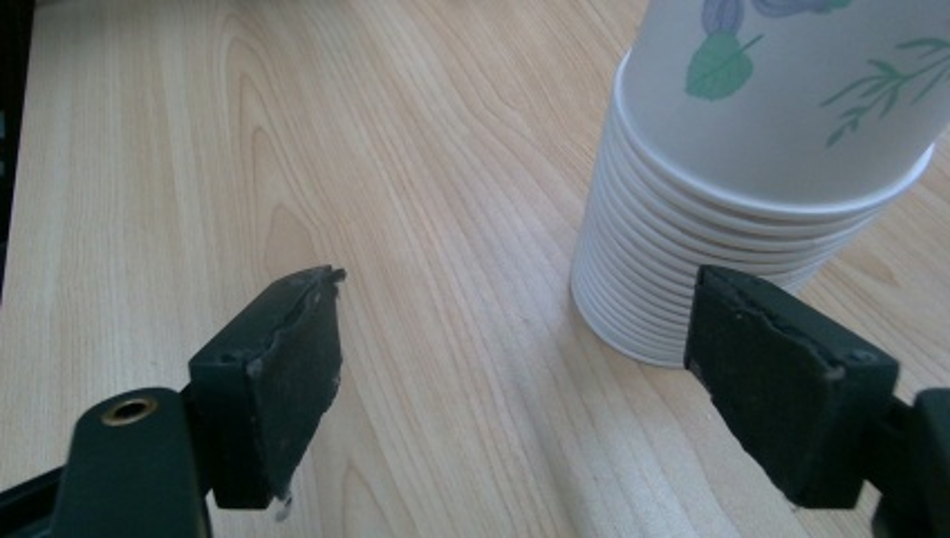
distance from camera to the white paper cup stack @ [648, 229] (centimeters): 12.7
